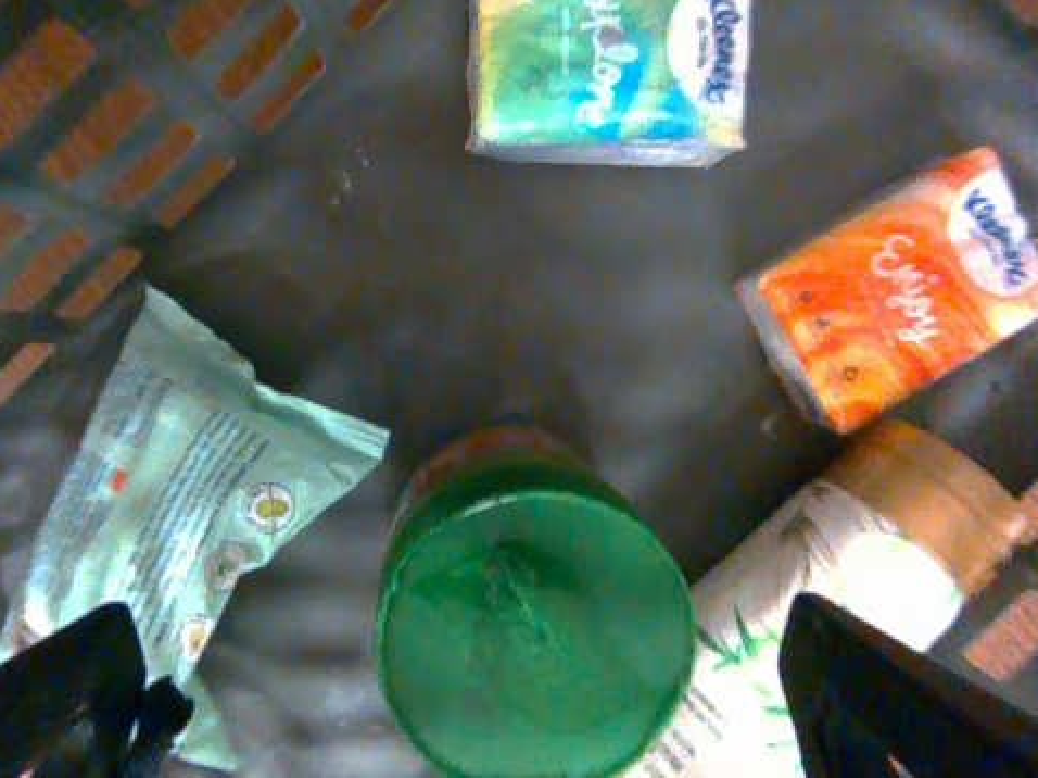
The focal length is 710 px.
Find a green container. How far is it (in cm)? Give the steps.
Location: (535, 605)
Edge pixels: (381, 603), (689, 603)
Span in pixels = 689 − 381 = 308 px
True span ≈ 6.1 cm
Distance from the camera = focal length × true span ÷ span in pixels = 710 × 6.1 ÷ 308 = 14.1 cm
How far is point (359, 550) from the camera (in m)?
0.23
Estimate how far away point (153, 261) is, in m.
0.20
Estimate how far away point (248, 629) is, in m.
0.23
